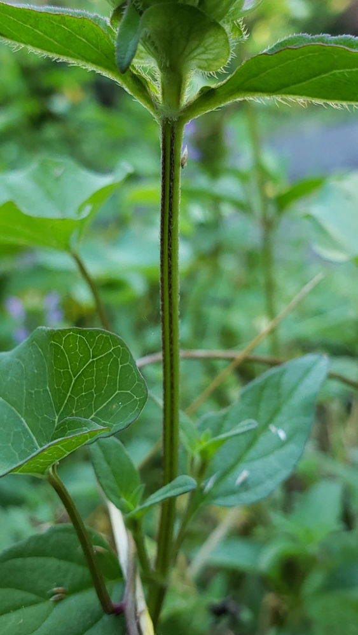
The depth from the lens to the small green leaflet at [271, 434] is 8.9 cm.
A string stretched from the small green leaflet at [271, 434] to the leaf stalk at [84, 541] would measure 2.9 cm.
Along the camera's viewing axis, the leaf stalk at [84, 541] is 7.1 cm out.
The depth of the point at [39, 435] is 7.2 cm.
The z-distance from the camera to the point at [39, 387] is 7.3 cm.
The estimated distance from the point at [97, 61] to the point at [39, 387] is 3.3 cm.
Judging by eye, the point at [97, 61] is 6.8 cm from the camera.
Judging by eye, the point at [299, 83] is 6.7 cm from the camera.
